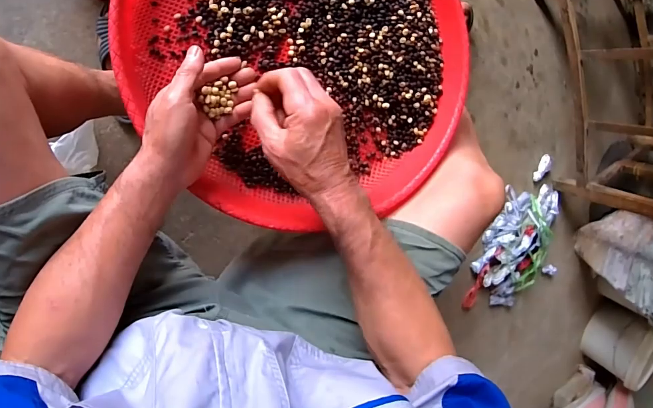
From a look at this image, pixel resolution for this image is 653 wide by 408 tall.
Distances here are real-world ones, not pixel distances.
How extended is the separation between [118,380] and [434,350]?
0.948 ft

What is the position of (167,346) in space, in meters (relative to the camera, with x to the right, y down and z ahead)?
(-0.110, 0.106, 0.266)

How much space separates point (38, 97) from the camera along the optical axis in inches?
12.21

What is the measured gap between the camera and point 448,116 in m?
0.536

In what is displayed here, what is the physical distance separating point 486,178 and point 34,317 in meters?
0.517

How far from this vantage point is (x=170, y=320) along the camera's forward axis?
0.297m

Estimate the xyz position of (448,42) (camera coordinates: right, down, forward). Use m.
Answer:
(0.180, -0.219, 0.527)

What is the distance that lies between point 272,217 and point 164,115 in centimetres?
17.0

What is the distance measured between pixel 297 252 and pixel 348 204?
0.627ft

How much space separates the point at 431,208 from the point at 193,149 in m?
0.296

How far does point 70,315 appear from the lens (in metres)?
0.272

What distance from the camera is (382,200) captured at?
508 millimetres

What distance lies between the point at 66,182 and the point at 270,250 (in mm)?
280

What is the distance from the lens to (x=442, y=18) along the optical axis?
51.9 centimetres

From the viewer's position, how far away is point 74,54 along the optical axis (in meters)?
0.574

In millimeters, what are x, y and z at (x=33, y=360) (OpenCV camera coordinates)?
(-227, 136, 250)

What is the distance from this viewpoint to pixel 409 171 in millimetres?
534

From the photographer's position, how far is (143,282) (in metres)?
0.407
